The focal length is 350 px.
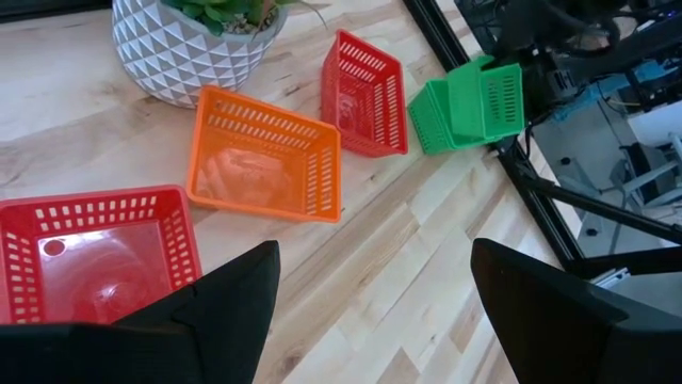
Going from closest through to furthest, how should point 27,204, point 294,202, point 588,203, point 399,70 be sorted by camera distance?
point 27,204, point 294,202, point 399,70, point 588,203

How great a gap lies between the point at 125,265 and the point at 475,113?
48.2cm

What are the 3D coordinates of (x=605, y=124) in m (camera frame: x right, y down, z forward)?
(2.712, -0.740, 3.539)

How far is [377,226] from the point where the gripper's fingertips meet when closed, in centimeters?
36.5

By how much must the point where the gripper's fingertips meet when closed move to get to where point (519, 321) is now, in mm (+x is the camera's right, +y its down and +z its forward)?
(32, 11, -27)

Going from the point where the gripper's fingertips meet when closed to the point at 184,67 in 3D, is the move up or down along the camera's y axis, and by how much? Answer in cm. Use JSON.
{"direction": "up", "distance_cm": 12.8}

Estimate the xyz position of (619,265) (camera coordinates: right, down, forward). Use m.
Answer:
(0.544, 0.137, 0.674)

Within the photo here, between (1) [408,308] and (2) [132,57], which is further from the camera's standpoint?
(1) [408,308]

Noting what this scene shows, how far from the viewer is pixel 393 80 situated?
1.670 feet

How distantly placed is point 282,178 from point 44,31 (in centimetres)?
25.4

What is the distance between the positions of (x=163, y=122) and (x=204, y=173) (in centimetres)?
6.4

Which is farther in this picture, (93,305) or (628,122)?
(628,122)

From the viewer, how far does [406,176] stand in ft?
1.75

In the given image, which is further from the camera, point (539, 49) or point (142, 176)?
point (539, 49)

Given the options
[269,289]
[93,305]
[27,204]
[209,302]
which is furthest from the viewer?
[93,305]

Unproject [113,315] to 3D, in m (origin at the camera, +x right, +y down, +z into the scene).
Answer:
(-0.187, 0.097, 0.276)

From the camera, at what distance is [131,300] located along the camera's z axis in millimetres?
286

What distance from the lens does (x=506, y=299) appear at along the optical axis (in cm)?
8.7

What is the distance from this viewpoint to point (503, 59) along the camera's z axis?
0.49 m

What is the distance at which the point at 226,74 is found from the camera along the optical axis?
12.29 inches

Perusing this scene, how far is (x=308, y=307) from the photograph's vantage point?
0.38 meters

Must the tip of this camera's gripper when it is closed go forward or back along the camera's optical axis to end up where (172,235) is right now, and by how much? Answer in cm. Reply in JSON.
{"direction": "forward", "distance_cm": 18.9}

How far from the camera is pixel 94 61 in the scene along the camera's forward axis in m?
0.32

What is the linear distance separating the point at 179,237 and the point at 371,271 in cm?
24.0

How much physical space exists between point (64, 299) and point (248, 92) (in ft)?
0.89

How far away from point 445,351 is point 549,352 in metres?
0.46

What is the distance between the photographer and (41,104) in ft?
0.95
